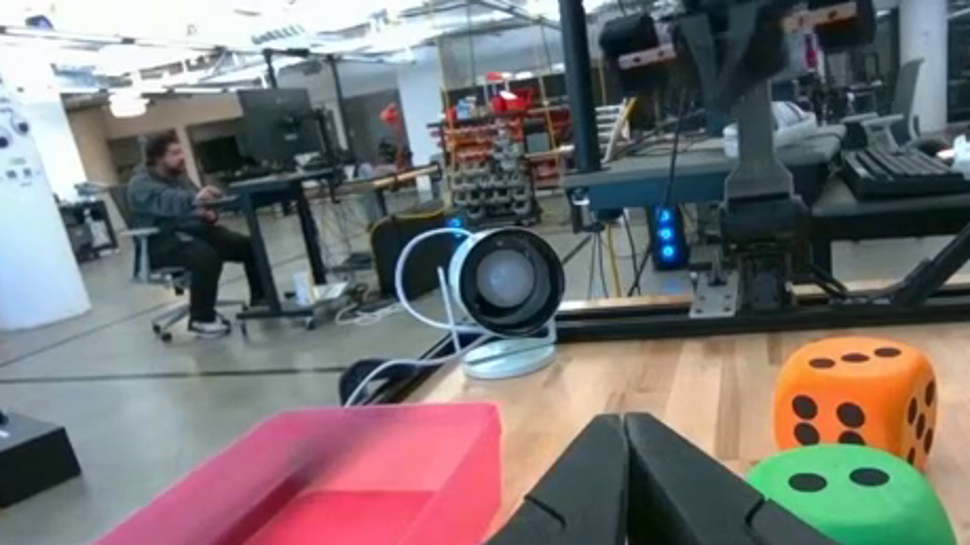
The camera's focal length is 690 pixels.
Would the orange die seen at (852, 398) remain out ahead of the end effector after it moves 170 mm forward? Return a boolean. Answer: true
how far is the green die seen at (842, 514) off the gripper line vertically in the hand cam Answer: About 117 mm down.
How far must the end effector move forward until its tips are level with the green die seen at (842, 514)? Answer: The green die seen at (842, 514) is 142 mm ahead.
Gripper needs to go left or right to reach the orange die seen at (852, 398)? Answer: I'm going with right.
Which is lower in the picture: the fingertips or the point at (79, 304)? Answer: In the picture, the fingertips appear lower than the point at (79, 304).
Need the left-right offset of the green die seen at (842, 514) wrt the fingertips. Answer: Just about 105 mm right.
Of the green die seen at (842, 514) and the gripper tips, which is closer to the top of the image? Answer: The gripper tips are closer to the top edge than the green die seen at (842, 514).
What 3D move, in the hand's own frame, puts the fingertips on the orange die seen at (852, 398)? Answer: Measured from the fingertips in the gripper's frame, the orange die seen at (852, 398) lies 161 mm right, 126 mm down and 268 mm forward.
